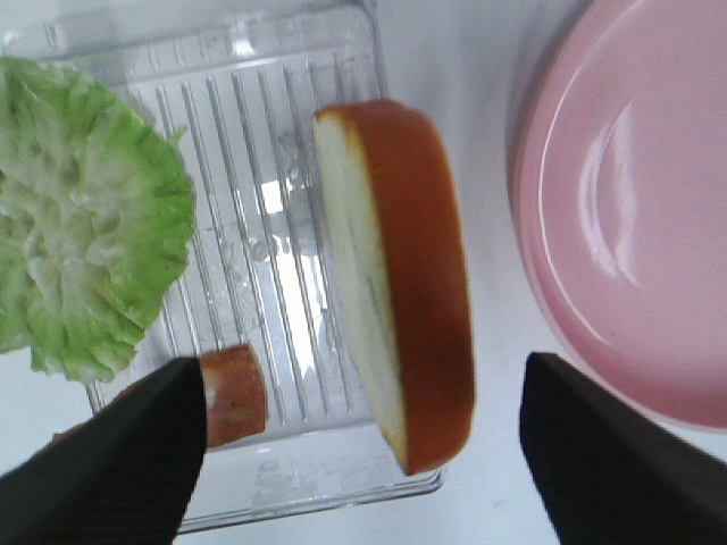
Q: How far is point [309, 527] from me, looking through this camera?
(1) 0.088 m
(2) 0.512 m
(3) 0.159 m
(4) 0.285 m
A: (4) 0.285 m
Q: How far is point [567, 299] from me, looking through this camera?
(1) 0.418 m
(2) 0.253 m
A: (2) 0.253 m
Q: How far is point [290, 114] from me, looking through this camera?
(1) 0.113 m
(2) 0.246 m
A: (2) 0.246 m
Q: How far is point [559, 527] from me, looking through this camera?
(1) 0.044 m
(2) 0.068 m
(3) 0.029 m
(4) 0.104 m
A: (4) 0.104 m
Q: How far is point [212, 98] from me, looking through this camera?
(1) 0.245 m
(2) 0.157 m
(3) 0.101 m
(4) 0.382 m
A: (1) 0.245 m
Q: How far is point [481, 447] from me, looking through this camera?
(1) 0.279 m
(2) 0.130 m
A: (1) 0.279 m
